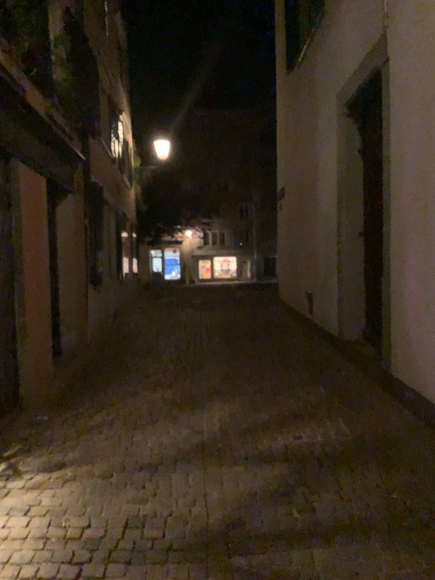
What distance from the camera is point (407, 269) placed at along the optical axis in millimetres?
4020

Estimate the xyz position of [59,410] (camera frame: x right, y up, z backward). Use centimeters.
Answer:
(-131, -105, -405)

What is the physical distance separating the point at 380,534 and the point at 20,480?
6.61 feet

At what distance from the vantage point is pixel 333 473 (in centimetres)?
291

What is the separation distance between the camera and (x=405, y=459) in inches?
120

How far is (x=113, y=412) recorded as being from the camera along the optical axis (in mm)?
4023

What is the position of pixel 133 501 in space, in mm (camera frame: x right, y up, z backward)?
(-456, -1193, -2682)

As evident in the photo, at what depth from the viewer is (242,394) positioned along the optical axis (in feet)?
14.7

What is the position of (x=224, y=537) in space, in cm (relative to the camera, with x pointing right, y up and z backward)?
(4, -123, -236)

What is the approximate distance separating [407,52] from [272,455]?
10.6 feet

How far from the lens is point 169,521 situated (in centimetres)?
250

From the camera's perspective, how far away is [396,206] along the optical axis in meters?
4.21

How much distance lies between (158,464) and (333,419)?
1427 millimetres

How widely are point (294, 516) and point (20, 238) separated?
3033mm

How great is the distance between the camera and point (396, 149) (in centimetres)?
410

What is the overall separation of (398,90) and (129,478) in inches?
140

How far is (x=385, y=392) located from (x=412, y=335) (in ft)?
2.21

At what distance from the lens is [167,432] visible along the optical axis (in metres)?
3.63
